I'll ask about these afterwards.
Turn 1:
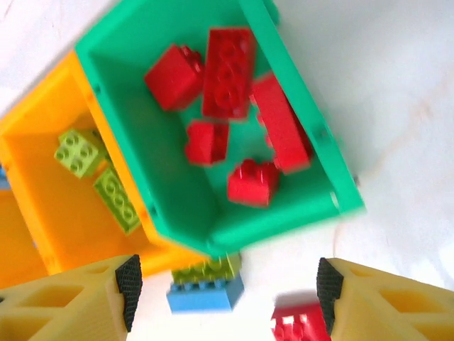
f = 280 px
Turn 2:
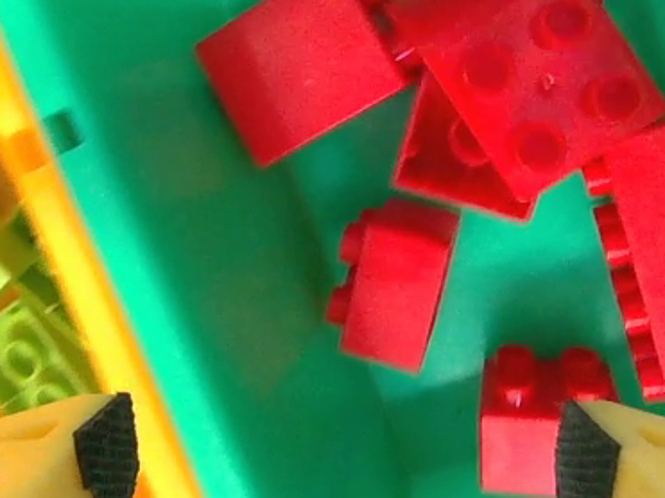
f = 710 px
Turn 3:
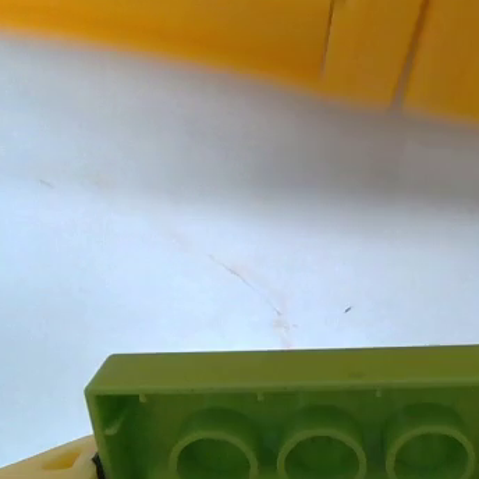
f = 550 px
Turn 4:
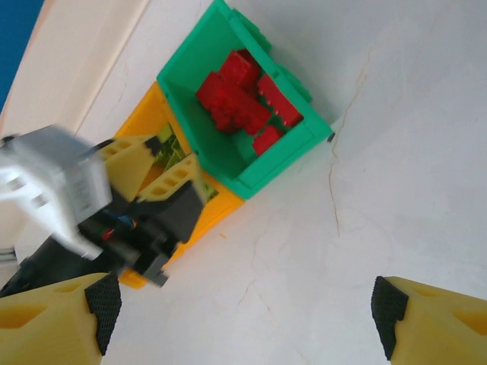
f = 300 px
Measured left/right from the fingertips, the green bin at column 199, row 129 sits 0.05 m left.
